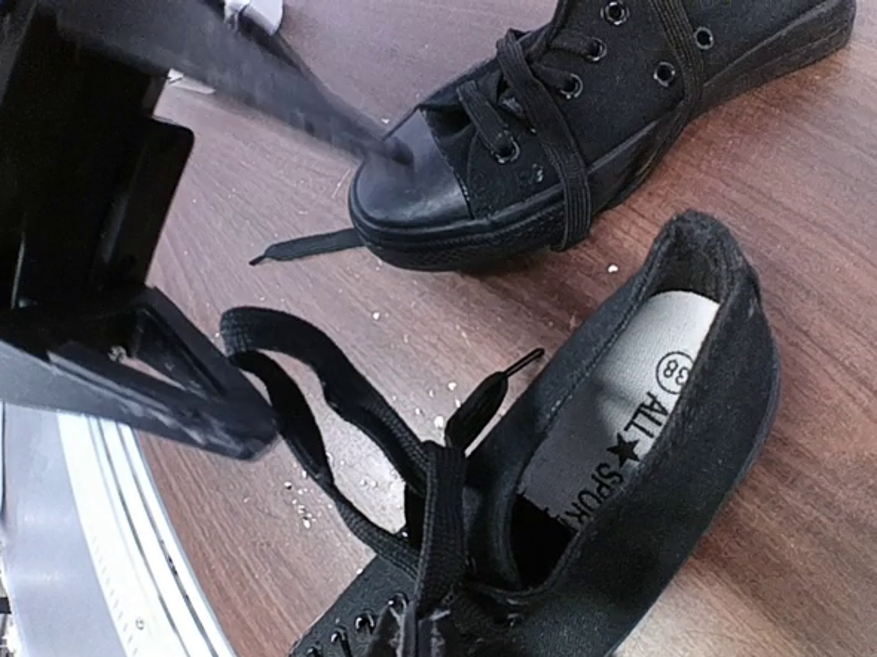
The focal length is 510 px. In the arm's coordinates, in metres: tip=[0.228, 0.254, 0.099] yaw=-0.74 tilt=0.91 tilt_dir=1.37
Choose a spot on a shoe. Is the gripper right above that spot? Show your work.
Shoe: at (541, 137)
Where the gripper would land: (467, 607)
Gap right in the picture ≈ 0.028 m
Gap up in the picture ≈ 0.138 m
Picture right, in the arm's axes = (cos(yaw), sin(yaw)) = (cos(-0.74), sin(-0.74)) = (0.738, -0.674)
Picture up, in the arm's axes = (-sin(yaw), cos(yaw)) = (0.674, 0.738)
Move = gap right × picture right + gap up × picture up = 0.028 × (0.738, -0.674) + 0.138 × (0.674, 0.738) = (0.114, 0.083) m
Goal = tip + move = (0.228, 0.254) + (0.114, 0.083) = (0.342, 0.337) m
Length of the move = √(0.114² + 0.083²) = 0.141 m
Lined up (within 0.02 m)? 0.141 ≥ 0.02, so no
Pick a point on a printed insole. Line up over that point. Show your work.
Printed insole: at (611, 422)
Where the gripper would land: (467, 607)
Gap right in the picture ≈ 0.029 m
Gap up in the picture ≈ 0.048 m
Picture right, in the arm's axes = (cos(yaw), sin(yaw)) = (cos(-0.74), sin(-0.74)) = (0.738, -0.674)
Picture up, in the arm's axes = (-sin(yaw), cos(yaw)) = (0.674, 0.738)
Move = gap right × picture right + gap up × picture up = 0.029 × (0.738, -0.674) + 0.048 × (0.674, 0.738) = (0.054, 0.016) m
Goal = tip + move = (0.228, 0.254) + (0.054, 0.016) = (0.282, 0.270) m
Length of the move = √(0.054² + 0.016²) = 0.056 m
Lined up before the move (within 0.02 m)? 0.056 ≥ 0.02, so no
